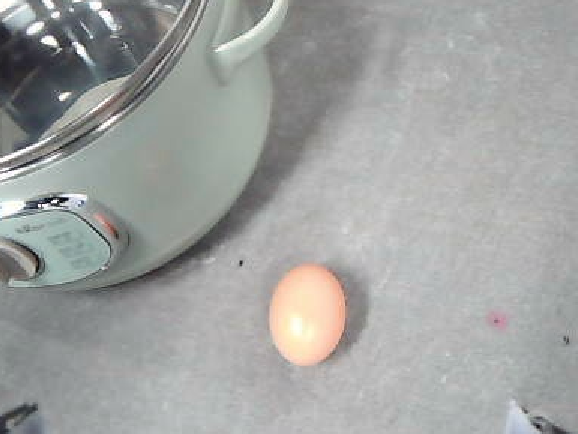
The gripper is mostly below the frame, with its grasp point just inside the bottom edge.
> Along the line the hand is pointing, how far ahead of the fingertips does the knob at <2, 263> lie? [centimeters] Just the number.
22.8
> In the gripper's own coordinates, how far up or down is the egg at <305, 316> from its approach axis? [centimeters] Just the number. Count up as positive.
-7.1
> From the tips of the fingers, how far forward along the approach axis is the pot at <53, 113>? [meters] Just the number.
0.383
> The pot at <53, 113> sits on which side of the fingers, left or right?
left
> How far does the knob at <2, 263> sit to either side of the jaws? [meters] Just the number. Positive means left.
0.152
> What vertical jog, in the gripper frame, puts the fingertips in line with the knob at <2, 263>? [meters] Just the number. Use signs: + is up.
-0.044
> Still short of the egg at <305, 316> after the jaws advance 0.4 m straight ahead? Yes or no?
No.
